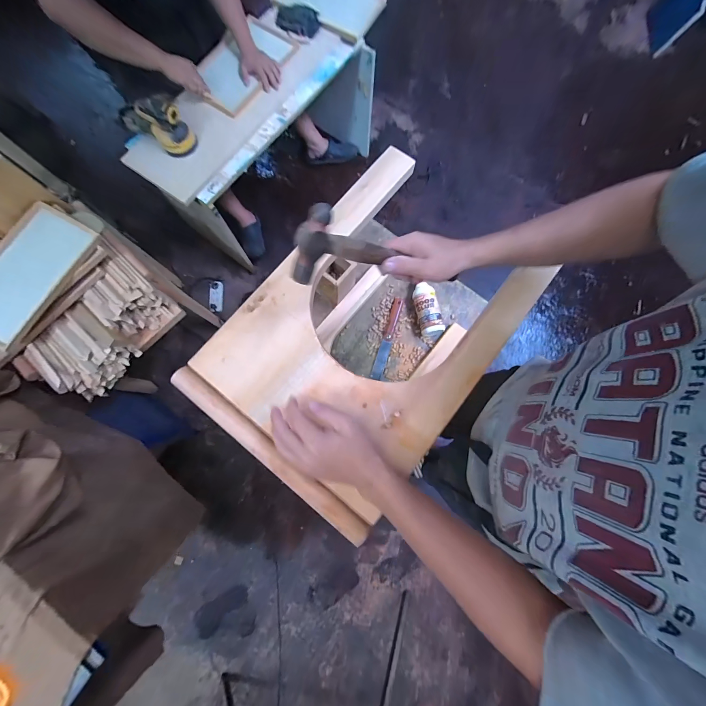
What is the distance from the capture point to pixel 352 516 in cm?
43.2

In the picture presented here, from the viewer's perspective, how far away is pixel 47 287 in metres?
0.890

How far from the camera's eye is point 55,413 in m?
0.925

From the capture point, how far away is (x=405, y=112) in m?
1.885

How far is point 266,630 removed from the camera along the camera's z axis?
4.351 feet

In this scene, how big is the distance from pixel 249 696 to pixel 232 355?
166.3 cm

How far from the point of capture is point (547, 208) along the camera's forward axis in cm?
180.2

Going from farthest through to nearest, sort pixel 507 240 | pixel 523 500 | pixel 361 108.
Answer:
pixel 361 108 → pixel 507 240 → pixel 523 500

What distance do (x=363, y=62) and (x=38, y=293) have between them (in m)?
1.512

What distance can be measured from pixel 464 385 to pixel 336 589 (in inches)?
52.35

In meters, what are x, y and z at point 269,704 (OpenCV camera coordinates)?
(-0.352, 1.480, 1.260)

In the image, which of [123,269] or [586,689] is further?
[123,269]

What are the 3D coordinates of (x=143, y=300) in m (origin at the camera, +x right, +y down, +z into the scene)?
(-0.684, -0.170, 0.980)

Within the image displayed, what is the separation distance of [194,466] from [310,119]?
1.833 m

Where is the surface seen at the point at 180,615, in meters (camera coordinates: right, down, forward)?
(-0.790, 1.202, 1.375)

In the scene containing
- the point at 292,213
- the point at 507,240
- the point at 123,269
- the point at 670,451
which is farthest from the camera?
the point at 292,213

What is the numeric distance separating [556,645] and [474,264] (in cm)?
40.0

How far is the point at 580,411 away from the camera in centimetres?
29.2

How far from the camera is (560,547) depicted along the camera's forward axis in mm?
269

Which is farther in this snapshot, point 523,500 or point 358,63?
point 358,63

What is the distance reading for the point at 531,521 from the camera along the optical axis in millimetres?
310

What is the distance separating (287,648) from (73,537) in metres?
1.039

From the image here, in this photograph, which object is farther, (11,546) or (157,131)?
(157,131)
